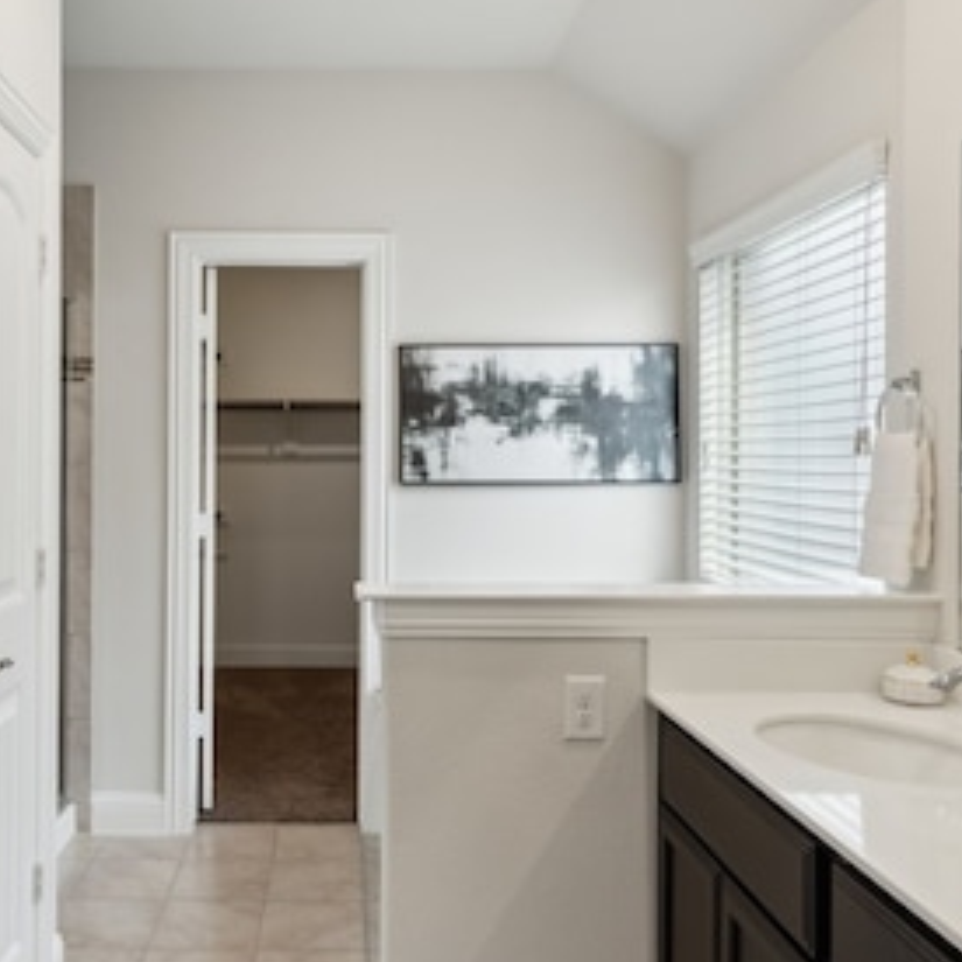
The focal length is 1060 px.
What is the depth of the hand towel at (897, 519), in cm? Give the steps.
Edge pixels: (908, 430), (894, 589)
Physical size ≈ 31.0 cm
Size in the image = √((908 − 894)² + (589 − 430)²) = 160 px
Distance from the camera = focal length × physical size ÷ size in the image = 1060 × 31.0 ÷ 160 = 205.4 cm
